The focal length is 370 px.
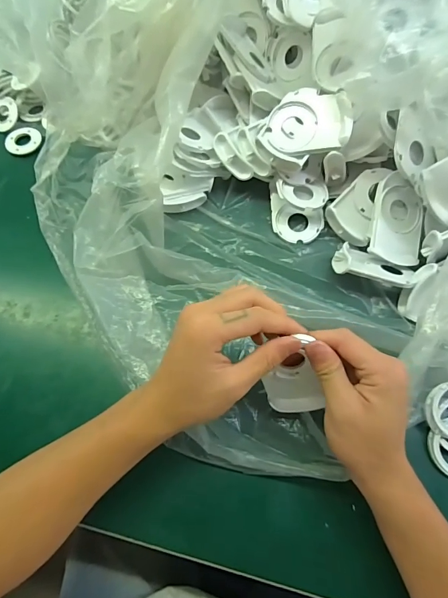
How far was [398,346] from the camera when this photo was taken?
0.344 metres

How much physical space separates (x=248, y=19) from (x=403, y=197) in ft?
0.905

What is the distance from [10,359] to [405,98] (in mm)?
460

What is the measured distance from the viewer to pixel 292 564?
0.983 feet

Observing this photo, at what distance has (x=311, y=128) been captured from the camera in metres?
0.378

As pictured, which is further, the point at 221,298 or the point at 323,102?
the point at 323,102

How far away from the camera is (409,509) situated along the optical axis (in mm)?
253

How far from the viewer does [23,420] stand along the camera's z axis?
13.55 inches

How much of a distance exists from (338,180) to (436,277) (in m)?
0.151

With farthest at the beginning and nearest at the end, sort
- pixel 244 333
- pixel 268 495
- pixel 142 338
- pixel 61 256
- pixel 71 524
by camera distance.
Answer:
pixel 61 256 → pixel 142 338 → pixel 268 495 → pixel 71 524 → pixel 244 333

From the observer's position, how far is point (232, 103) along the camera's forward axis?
435 millimetres

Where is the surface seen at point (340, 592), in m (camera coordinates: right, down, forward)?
(0.090, 0.227, 0.288)

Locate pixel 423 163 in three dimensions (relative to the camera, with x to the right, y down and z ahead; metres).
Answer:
(0.201, -0.136, 0.367)

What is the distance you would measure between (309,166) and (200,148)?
124 millimetres

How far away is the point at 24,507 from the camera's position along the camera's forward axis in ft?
0.838

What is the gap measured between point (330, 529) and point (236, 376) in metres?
0.168

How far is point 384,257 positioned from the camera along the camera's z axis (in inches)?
14.91

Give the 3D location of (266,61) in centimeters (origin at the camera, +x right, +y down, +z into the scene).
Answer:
(5.1, -28.6, 44.0)

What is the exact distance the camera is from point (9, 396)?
1.160ft

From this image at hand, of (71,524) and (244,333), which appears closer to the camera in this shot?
(244,333)

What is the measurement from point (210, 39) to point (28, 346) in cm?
36.5

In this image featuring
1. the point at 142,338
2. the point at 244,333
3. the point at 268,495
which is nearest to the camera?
the point at 244,333

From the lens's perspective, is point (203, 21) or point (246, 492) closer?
point (246, 492)
